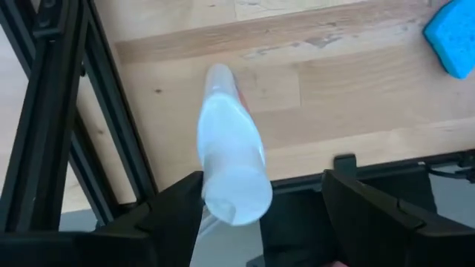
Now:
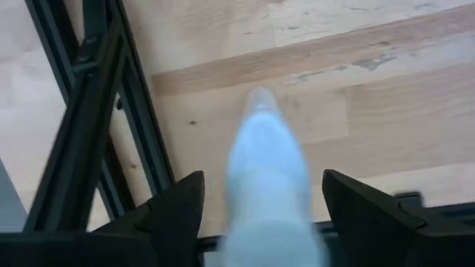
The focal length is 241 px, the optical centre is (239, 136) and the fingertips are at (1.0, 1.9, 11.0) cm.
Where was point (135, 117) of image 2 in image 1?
[101, 85]
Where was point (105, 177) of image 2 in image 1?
[75, 148]
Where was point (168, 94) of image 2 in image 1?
[133, 62]
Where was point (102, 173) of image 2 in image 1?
[72, 145]
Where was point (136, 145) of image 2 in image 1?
[102, 112]
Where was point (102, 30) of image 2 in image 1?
out of view
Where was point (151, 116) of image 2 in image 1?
[117, 84]
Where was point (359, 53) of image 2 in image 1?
[311, 32]
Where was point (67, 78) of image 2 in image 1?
[23, 42]
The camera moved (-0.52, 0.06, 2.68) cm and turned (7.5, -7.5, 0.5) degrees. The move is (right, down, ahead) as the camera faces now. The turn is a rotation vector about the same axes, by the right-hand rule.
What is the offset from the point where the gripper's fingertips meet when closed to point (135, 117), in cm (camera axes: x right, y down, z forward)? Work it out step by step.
Match in image 1: (101, 85)
Lens distortion: small
Corrected for the turn = (101, 85) rotated by (-7.5, 7.5, -0.5) degrees = (142, 120)
Disparity in x = 142 - 135 = 7 px, too small to triangulate
Estimated depth: about 24.2 cm
Right of the camera = (x - centre x) * depth / focal length = (135 - 239) * 24.2 / 241 = -10.4 cm
Down from the camera = (y - centre y) * depth / focal length = (117 - 136) * 24.2 / 241 = -1.9 cm
Offset = (right, down, depth) - fingertips = (-10.4, -1.9, 24.2) - (1.0, 1.9, 11.0) = (-11.4, -3.8, 13.2) cm
If I closed now, would that point be between the fingertips? no
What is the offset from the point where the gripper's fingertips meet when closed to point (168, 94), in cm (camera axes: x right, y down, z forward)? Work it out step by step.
Match in image 1: (133, 62)
Lens distortion: small
Corrected for the turn = (133, 62) rotated by (-7.5, 7.5, -0.5) degrees = (171, 99)
Disparity in y = 99 - 94 = 5 px, too small to triangulate
Estimated depth: about 25.2 cm
Right of the camera = (x - centre x) * depth / focal length = (168 - 239) * 25.2 / 241 = -7.4 cm
Down from the camera = (y - centre y) * depth / focal length = (94 - 136) * 25.2 / 241 = -4.4 cm
Offset = (right, down, depth) - fingertips = (-7.4, -4.4, 25.2) - (1.0, 1.9, 11.0) = (-8.4, -6.3, 14.2) cm
If I closed now, would that point be between the fingertips? no
